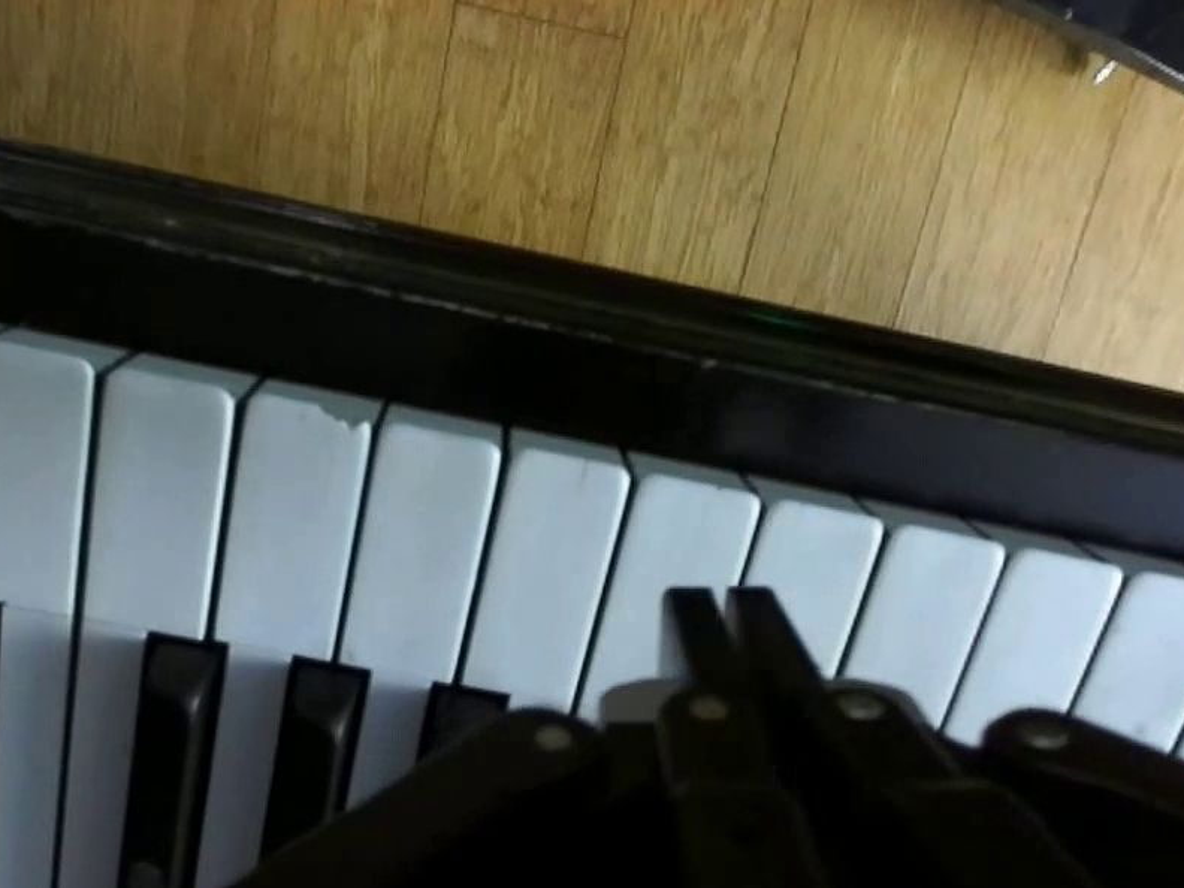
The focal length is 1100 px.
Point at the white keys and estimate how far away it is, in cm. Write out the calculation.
Location: (302, 495)
Opposite edges: (215, 637), (328, 658)
Span in the image = √((328 − 215)² + (658 − 637)²) = 115 px
Real span ≈ 2.1 cm
Distance from the camera = focal length × real span ÷ span in the image = 1100 × 2.1 ÷ 115 = 20.1 cm
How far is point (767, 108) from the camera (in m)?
0.869
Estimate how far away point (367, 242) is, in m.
0.228
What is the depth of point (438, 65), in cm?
85.4
